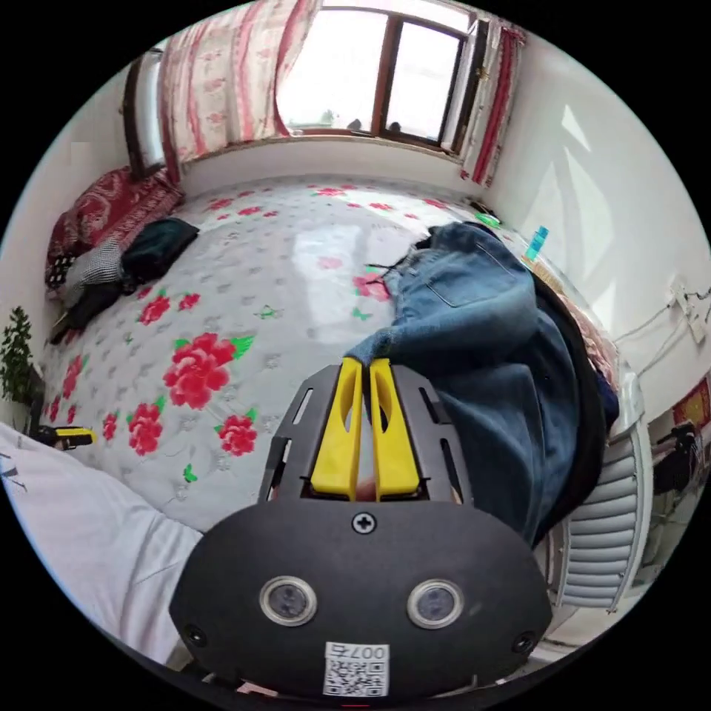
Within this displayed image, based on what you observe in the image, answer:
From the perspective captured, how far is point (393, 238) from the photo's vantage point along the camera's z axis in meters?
1.10

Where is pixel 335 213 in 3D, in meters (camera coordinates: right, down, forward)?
(-0.149, -1.043, 1.239)

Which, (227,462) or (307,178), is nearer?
(227,462)

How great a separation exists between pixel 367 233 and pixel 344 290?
0.58m

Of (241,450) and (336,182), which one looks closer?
(241,450)

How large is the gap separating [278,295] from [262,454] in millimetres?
575

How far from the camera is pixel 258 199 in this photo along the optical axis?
1.38m

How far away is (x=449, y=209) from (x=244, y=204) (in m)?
2.00

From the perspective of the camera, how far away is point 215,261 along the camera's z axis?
0.86m

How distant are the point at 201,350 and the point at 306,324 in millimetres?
381

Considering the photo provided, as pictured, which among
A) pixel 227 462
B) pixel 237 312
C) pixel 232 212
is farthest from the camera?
pixel 232 212

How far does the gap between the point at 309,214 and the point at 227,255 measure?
65.5 cm

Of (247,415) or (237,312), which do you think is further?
(237,312)

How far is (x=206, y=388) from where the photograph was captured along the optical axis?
52.9 centimetres

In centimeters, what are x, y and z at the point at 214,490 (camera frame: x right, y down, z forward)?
(-36.0, 32.2, 39.2)

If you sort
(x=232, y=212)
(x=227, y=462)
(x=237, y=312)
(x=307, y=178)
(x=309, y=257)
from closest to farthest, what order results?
1. (x=227, y=462)
2. (x=237, y=312)
3. (x=309, y=257)
4. (x=232, y=212)
5. (x=307, y=178)

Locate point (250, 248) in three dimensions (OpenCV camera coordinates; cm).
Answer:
(-57.0, -61.0, 93.3)

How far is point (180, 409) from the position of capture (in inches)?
19.05

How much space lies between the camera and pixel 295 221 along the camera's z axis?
1.13 meters

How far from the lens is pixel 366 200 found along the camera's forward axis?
1.48 meters

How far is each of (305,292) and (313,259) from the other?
24.9 cm

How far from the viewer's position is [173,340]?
1.978 feet

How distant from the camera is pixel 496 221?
5.659 feet
